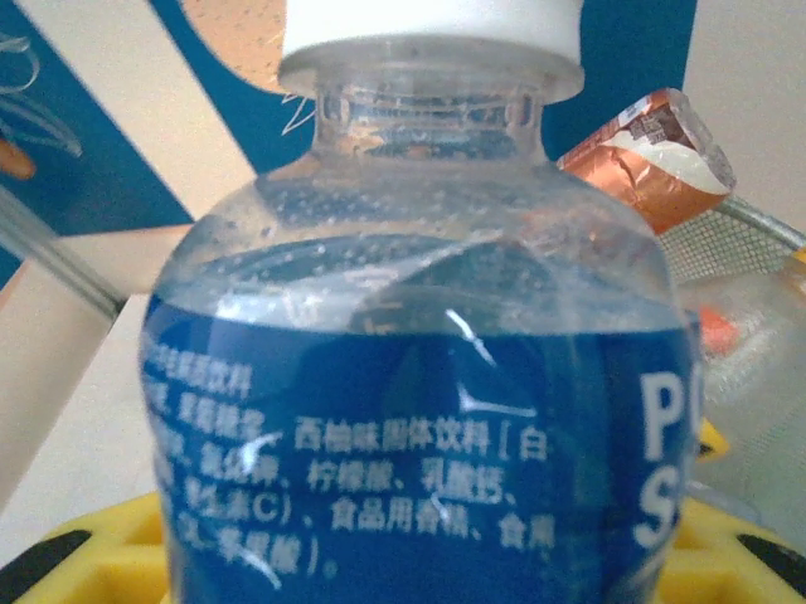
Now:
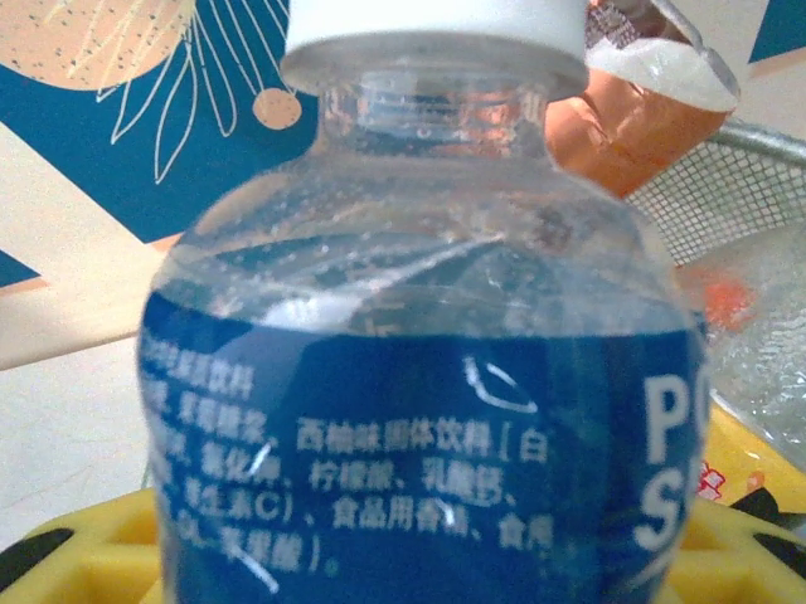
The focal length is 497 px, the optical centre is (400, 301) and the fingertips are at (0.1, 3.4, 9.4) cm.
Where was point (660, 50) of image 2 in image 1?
[677, 150]
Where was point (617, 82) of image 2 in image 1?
[649, 165]
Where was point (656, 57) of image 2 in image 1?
[674, 153]
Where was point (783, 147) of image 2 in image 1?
[771, 227]
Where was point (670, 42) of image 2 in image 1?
[683, 146]
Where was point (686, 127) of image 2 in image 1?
[689, 200]
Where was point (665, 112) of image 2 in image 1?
[678, 186]
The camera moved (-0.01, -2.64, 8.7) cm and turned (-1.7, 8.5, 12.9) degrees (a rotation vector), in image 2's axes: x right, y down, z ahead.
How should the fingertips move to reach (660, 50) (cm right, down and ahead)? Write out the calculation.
Match in image 1: (677, 150)
Lens distortion: small
Without the rotation = (677, 150) rotated by (1.7, -8.5, -12.9) degrees = (551, 96)
Parallax in x = 551 - 660 = -109 px
Pixels from centre = 551 - 400 = 151 px
Depth = (focal length * move right - pixels from centre * move ahead) / parallax = (497 * (-0.01) - 151 * 8.7) / (-109) = (-4.97 - 1313.7) / (-109) = -1318.67 / (-109) = 12.1 cm
Right of the camera ≈ 6.5 cm
Down from the camera ≈ -6.3 cm
From the fingertips = (right, down, depth) - fingertips = (6.5, -6.3, 12.1) - (0.1, 3.4, 9.4) = (6.4, -9.7, 2.7) cm
Is that point where the fingertips would close? no
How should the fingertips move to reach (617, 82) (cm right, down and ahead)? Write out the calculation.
Match in image 1: (649, 165)
Lens distortion: small
Without the rotation = (649, 165) rotated by (1.7, -8.5, -12.9) degrees = (529, 115)
Parallax in x = 529 - 617 = -88 px
Pixels from centre = 529 - 400 = 129 px
Depth = (focal length * move right - pixels from centre * move ahead) / parallax = (497 * (-0.01) - 129 * 8.7) / (-88) = (-4.97 - 1122.3) / (-88) = -1127.27 / (-88) = 12.8 cm
Right of the camera = (x - centre x) * depth / focal length = (617 - 400) * 12.8 / 497 = 5.6 cm
Down from the camera = (y - centre y) * depth / focal length = (82 - 301) * 12.8 / 497 = -5.6 cm
From the fingertips = (right, down, depth) - fingertips = (5.6, -5.6, 12.8) - (0.1, 3.4, 9.4) = (5.5, -9.0, 3.4) cm
Is that point where the fingertips would close? no
